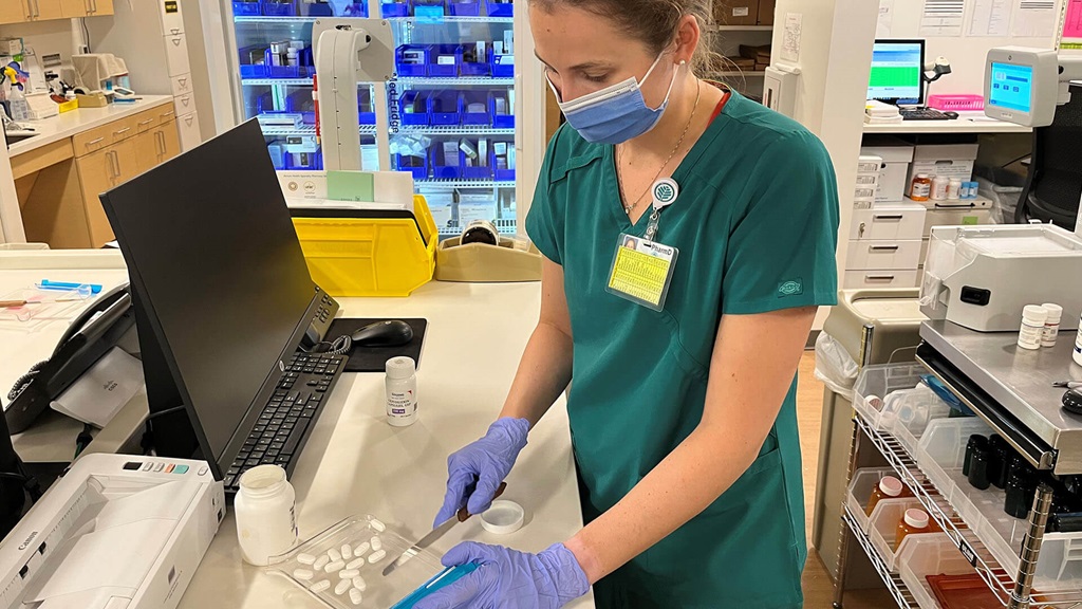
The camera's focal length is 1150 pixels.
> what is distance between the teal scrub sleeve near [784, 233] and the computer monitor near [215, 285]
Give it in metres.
0.66 m
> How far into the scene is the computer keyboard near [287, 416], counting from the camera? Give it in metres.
1.47 m
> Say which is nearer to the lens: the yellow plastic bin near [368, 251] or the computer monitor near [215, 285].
the computer monitor
